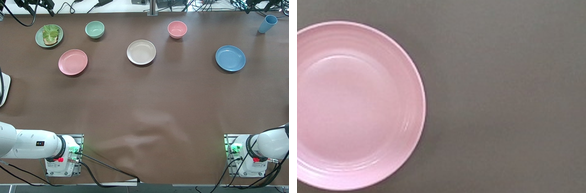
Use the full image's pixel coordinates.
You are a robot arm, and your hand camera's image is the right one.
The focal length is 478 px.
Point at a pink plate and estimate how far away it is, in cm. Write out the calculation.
Location: (339, 103)
Opposite edges: (340, 21), (340, 190)
Size in pixels = 190 - 21 = 169 px
Real size: about 19.6 cm
Depth = focal length * real size / size in pixels = 478 * 19.6 / 169 = 55.4 cm
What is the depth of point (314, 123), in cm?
57.2
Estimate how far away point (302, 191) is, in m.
0.59
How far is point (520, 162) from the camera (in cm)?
58.4
